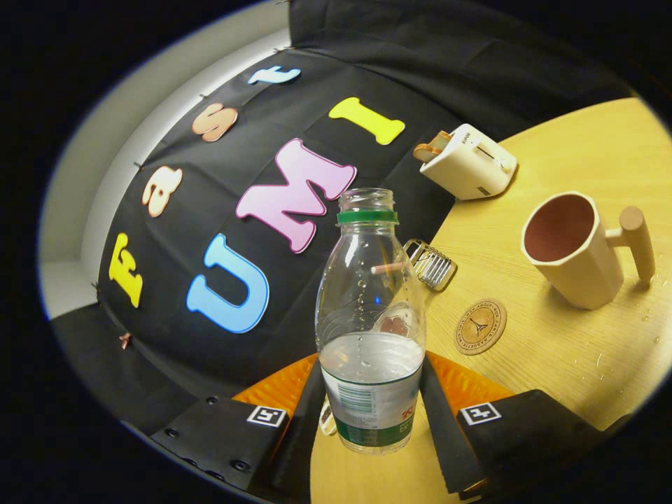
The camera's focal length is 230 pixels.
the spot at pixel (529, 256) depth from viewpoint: 13.3 centimetres.
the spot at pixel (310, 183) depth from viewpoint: 71.2 centimetres.
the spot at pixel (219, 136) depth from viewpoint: 76.1 centimetres.
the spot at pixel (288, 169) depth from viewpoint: 71.9 centimetres.
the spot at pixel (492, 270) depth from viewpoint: 32.1 centimetres.
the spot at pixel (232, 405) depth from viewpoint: 6.8 centimetres.
